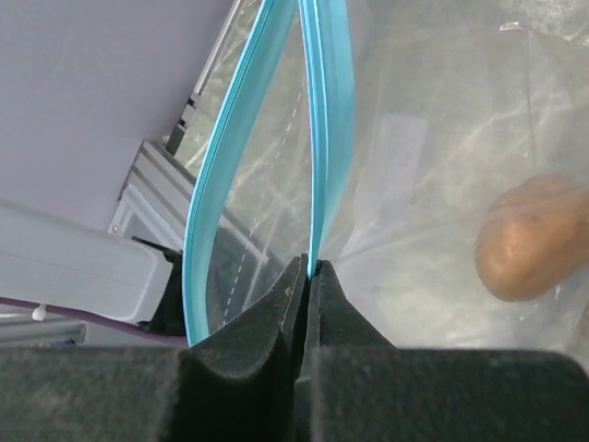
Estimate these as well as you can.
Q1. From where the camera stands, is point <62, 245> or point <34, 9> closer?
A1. point <62, 245>

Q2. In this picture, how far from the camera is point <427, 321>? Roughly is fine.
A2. 39 centimetres

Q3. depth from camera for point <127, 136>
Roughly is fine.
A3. 64 centimetres

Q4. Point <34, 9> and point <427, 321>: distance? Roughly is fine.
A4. 49 centimetres

